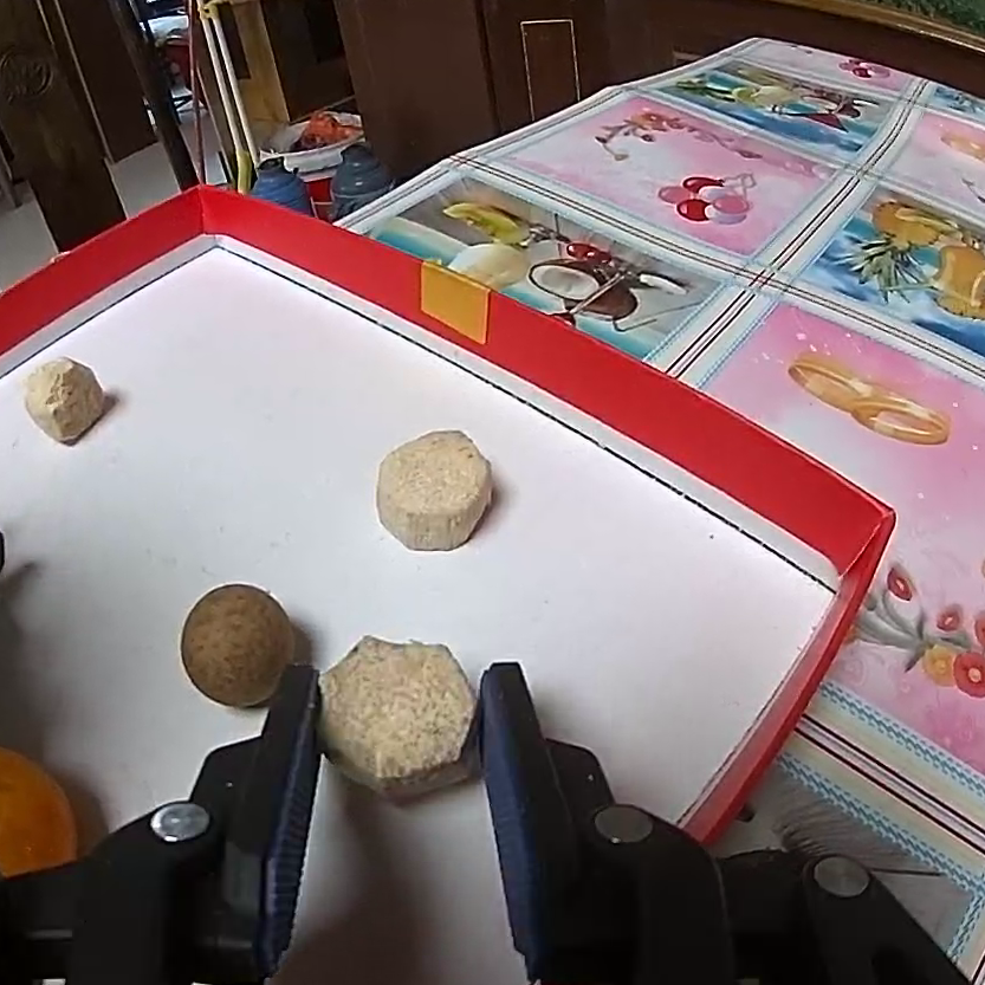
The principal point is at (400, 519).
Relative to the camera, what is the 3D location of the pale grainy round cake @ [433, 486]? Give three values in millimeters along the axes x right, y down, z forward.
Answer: (8, -4, 158)
